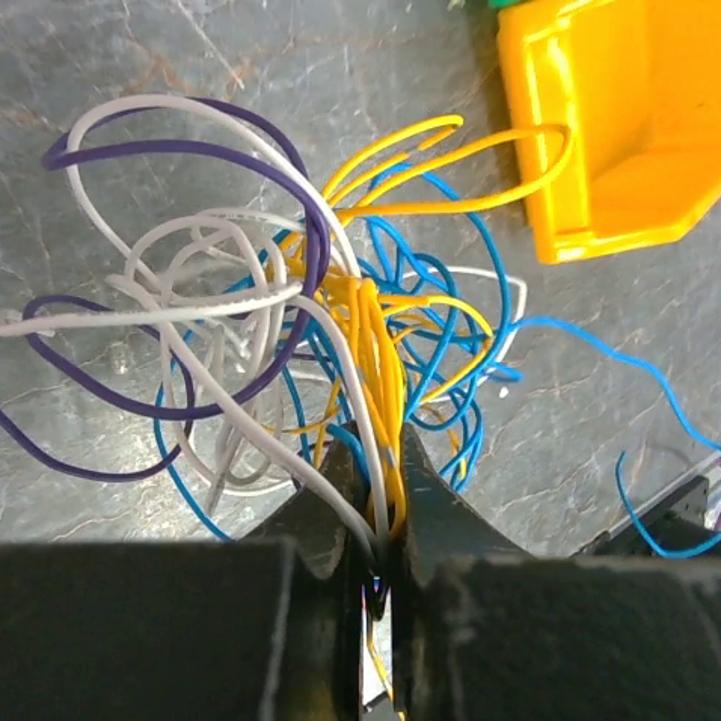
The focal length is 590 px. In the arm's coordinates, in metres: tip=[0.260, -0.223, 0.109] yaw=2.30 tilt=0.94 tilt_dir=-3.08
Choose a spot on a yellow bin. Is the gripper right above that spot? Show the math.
Yellow bin: pixel (665, 86)
Spot straight below the gripper: (209, 379)
Error right in the image ≈ 0.302 m
Error up in the image ≈ 0.152 m
Image right, in the arm's axes = (cos(yaw), sin(yaw)) = (cos(2.30), sin(2.30)) = (-0.666, 0.746)
Image up, in the arm's axes = (-sin(yaw), cos(yaw)) = (-0.746, -0.666)
Move = error right × image right + error up × image up = 0.302 × (-0.666, 0.746) + 0.152 × (-0.746, -0.666) = (-0.315, 0.124) m
New position = tip + move = (0.260, -0.223) + (-0.315, 0.124) = (-0.055, -0.099) m
Distance to move = √((-0.315)² + 0.124²) = 0.339 m
Lined up (within 0.02 m)? 0.339 ≥ 0.02, so no
